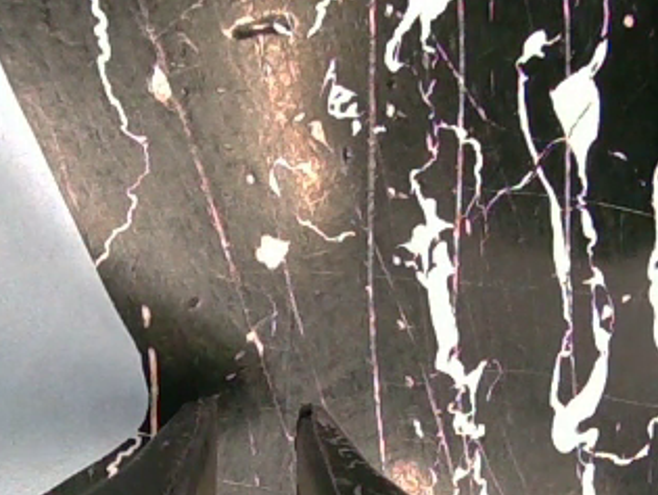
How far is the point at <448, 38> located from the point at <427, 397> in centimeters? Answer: 7.5 centimeters
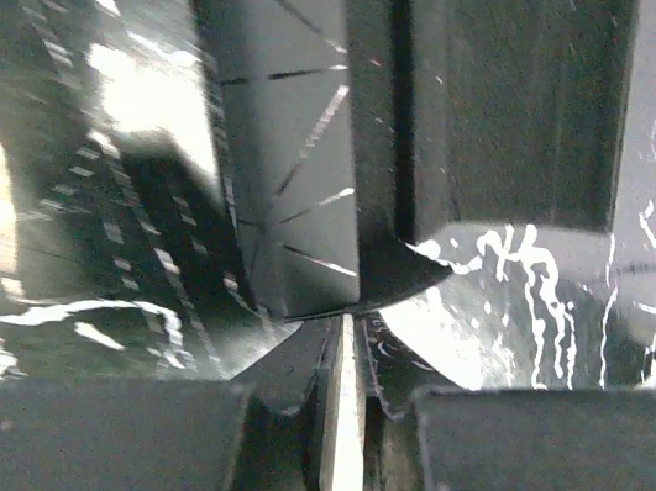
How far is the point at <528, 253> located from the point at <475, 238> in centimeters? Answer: 3.3 centimeters
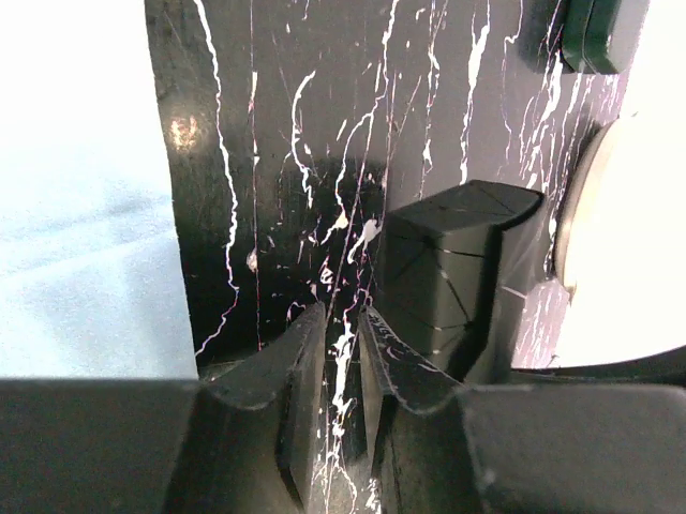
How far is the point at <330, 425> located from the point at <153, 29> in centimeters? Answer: 15.9 centimeters
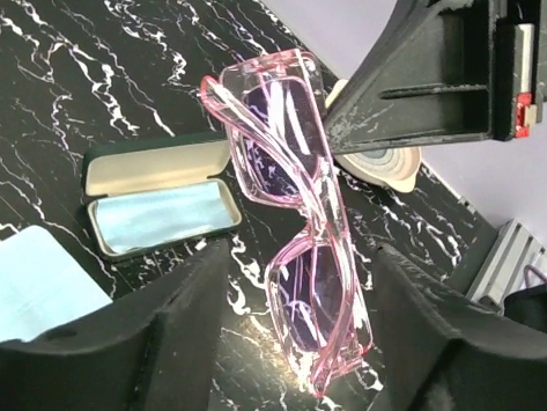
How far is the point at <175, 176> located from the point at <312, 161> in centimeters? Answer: 36.2 centimeters
